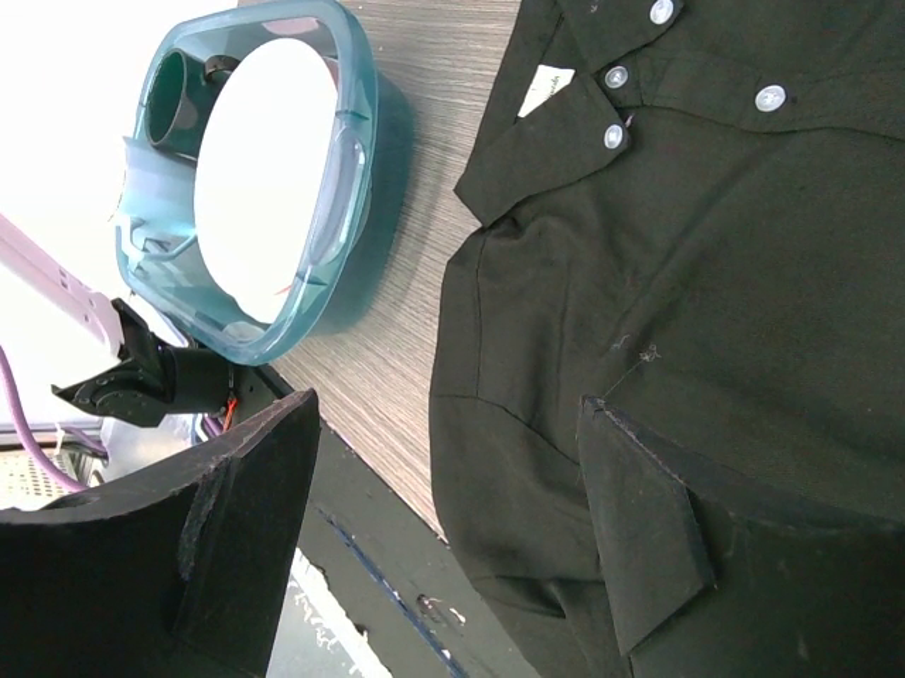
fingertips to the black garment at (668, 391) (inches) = 6.1
